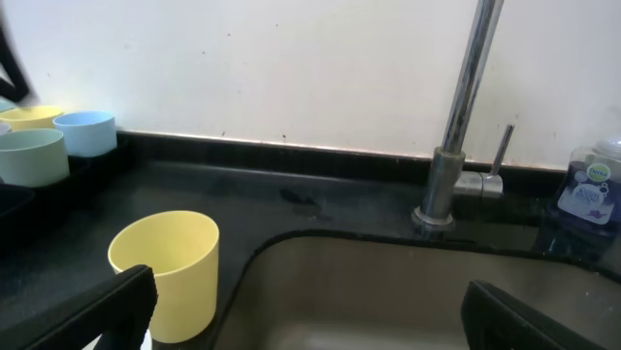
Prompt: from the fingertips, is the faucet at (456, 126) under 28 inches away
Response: Yes

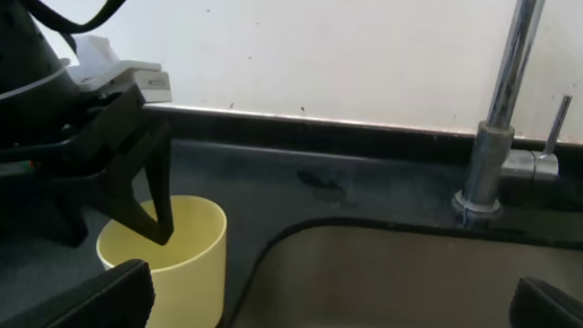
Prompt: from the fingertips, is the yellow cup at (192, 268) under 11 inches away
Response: Yes

